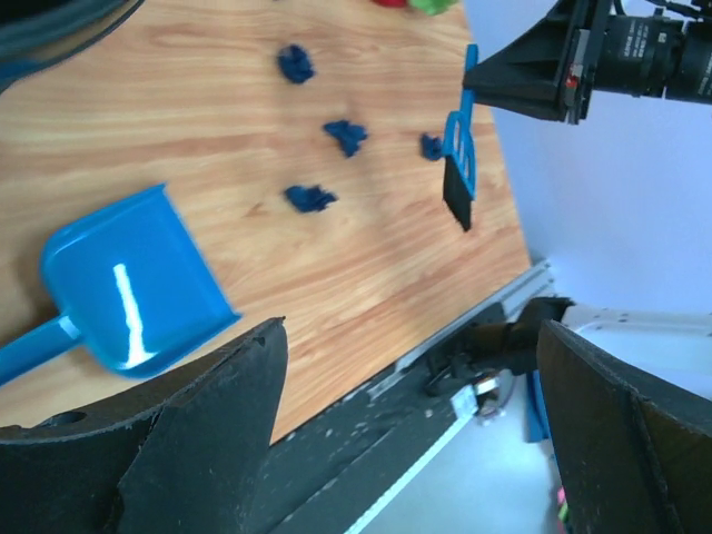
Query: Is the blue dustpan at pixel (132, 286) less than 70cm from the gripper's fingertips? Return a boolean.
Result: true
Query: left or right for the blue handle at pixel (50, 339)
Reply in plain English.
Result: Confirmed: left.
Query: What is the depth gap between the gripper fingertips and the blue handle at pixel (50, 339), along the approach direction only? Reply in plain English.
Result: 7.2cm along the approach axis.
